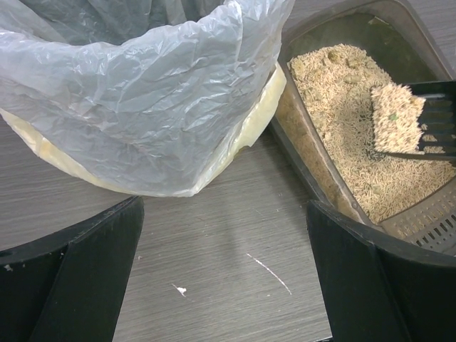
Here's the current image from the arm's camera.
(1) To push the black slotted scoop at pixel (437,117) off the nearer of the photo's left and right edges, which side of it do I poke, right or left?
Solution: Left
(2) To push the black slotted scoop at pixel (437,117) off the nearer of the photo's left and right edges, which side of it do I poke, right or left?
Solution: Left
